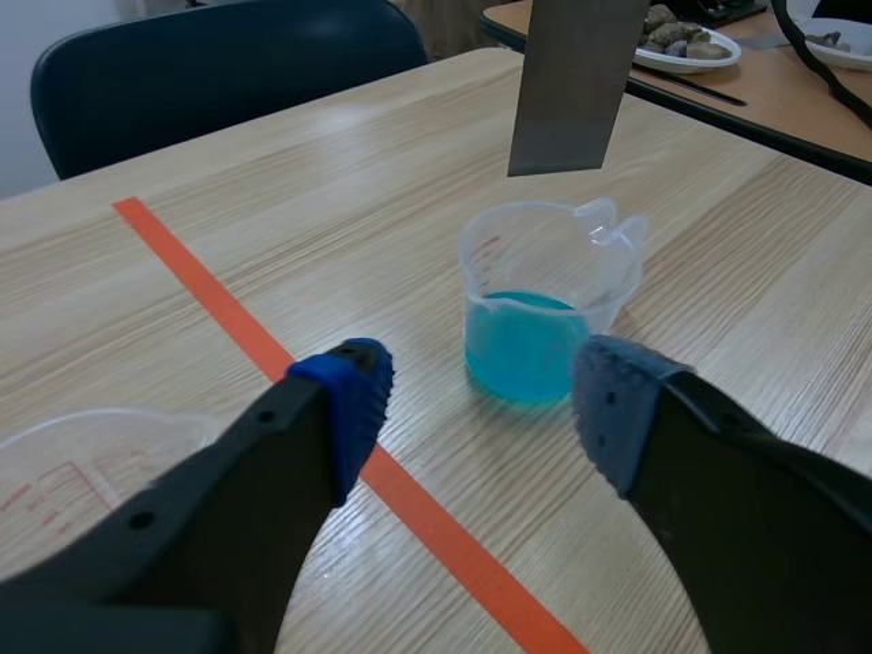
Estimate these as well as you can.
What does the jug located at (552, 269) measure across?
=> 3 inches.
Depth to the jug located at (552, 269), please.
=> 13 inches.
